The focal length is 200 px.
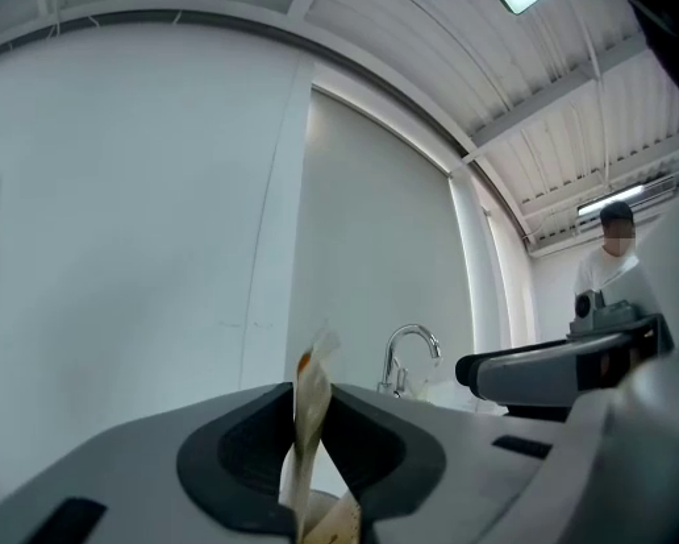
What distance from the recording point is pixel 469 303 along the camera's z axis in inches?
56.51

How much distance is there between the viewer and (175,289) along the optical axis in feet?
1.049

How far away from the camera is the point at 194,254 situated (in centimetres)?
35.7

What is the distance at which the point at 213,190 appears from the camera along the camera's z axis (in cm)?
41.7

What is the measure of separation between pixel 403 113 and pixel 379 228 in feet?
3.627

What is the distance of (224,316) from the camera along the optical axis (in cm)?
36.1

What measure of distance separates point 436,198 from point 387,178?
0.607 m

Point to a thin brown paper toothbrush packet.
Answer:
(312,423)

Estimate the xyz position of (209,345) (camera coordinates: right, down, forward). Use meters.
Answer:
(-0.257, 0.147, 0.329)

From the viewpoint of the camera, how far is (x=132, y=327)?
252mm

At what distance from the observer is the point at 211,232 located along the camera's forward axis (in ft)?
1.279

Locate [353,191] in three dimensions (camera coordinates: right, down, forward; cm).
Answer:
(7.4, -39.9, 96.5)

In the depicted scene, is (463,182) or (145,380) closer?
(145,380)

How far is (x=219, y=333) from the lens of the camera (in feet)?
1.134

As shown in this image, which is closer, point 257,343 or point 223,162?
point 257,343

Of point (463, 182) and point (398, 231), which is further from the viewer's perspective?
point (463, 182)

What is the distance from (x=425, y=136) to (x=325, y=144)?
1.092m

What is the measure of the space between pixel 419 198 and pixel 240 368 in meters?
1.457
